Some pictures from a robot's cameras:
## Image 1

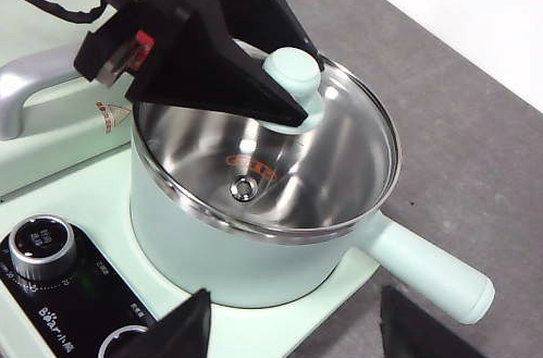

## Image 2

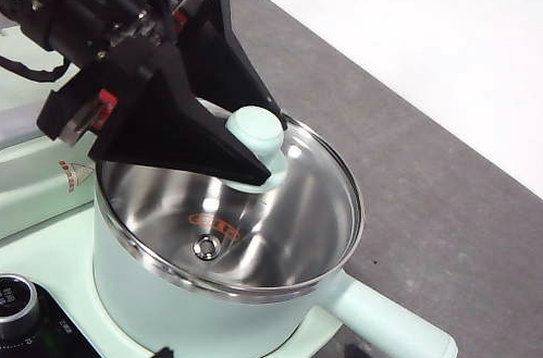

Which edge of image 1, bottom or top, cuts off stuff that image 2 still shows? Top
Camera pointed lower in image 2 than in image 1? No
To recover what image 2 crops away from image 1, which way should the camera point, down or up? Down
